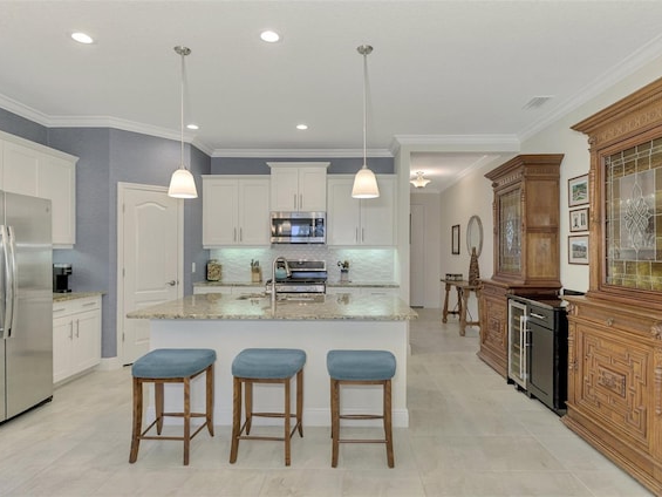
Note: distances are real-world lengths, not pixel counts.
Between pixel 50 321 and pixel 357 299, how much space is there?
2795mm

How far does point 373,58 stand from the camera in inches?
121

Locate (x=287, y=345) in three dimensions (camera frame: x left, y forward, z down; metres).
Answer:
(0.34, 3.10, 0.76)

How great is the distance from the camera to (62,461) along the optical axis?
105 inches

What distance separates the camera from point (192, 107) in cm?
418

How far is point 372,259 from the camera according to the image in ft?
19.8

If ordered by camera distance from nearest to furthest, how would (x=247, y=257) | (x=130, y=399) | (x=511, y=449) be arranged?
(x=511, y=449) < (x=130, y=399) < (x=247, y=257)

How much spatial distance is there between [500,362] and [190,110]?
442 centimetres

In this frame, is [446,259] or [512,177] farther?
[446,259]

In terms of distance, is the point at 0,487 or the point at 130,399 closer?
the point at 0,487

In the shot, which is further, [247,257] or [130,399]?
[247,257]

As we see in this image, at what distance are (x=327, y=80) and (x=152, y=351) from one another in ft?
8.67

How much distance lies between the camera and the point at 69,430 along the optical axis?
309 cm

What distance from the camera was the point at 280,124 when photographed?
15.5 ft

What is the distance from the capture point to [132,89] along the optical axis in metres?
3.73

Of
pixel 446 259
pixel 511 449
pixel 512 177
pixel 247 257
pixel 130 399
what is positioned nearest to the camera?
pixel 511 449

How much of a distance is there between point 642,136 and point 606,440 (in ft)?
6.69

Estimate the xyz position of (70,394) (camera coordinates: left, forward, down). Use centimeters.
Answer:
(252, 387, 142)

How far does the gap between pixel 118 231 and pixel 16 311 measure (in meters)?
1.60

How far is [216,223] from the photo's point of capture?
579 centimetres

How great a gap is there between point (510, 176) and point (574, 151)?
0.70 meters

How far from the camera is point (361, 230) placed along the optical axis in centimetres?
573

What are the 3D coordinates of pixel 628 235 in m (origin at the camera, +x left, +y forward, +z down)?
(-2.07, 2.73, -0.09)
